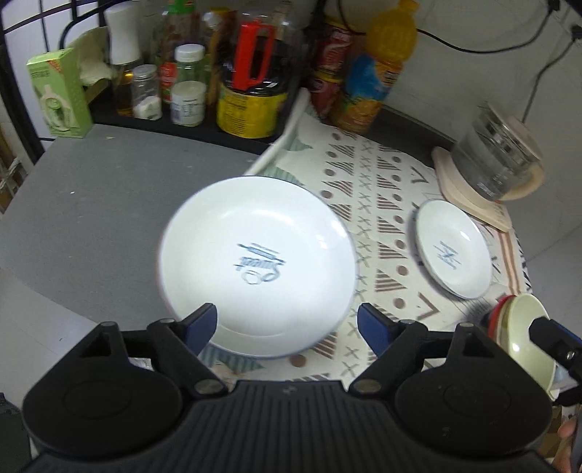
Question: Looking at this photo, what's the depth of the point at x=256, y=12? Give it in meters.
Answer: Roughly 0.224m.

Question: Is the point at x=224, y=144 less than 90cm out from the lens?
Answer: Yep

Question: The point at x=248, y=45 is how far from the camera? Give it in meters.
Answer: That's 0.249m.

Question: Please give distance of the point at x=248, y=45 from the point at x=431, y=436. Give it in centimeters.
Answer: Looks like 34.6cm.

